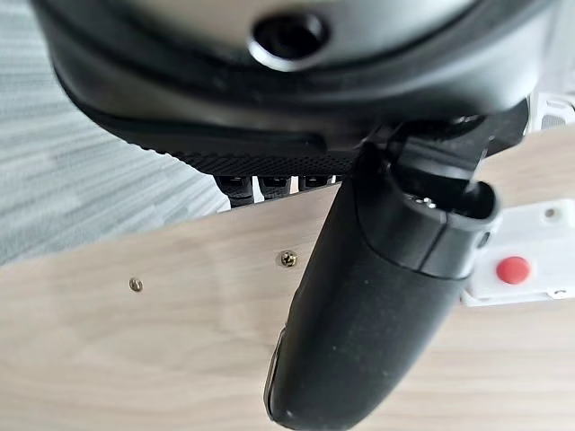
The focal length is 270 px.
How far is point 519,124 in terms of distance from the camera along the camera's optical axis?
0.198 ft

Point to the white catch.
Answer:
(514, 270)

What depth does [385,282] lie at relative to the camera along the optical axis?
0.06 m

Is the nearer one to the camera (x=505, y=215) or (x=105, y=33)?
(x=105, y=33)

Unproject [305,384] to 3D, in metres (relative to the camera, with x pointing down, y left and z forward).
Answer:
(0.046, -0.002, 0.078)

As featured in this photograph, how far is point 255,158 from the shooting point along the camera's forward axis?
77mm

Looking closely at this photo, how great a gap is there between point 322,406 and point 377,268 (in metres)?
0.05

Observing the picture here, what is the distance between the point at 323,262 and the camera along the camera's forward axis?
69 millimetres

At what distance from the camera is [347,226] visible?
0.210 ft

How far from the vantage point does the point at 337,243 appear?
0.217 ft

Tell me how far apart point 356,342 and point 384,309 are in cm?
1.2

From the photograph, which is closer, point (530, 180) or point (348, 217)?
point (348, 217)

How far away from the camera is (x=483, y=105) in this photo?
0.169ft

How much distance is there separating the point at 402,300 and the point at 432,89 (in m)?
0.04

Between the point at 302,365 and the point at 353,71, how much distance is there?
7.3cm

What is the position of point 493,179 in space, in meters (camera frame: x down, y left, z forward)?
(-0.016, -0.069, 0.096)

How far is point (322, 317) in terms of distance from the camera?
70mm

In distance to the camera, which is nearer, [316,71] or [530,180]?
[316,71]
